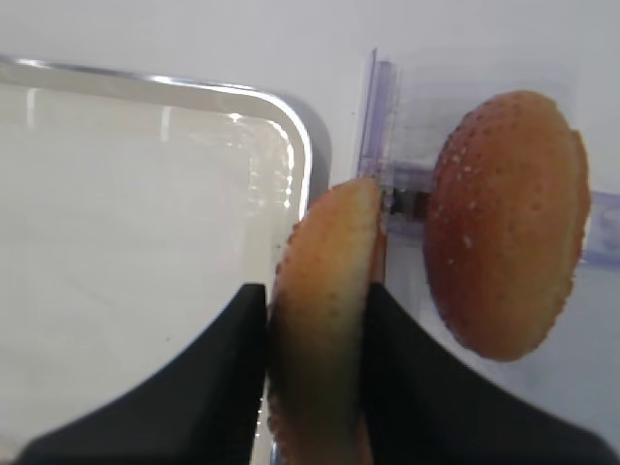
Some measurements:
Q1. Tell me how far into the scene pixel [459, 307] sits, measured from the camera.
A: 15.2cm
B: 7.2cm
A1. A

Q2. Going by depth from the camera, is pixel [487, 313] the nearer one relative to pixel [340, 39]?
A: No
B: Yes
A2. B

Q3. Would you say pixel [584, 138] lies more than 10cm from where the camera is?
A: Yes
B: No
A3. A

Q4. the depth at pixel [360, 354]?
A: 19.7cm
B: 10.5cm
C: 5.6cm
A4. B

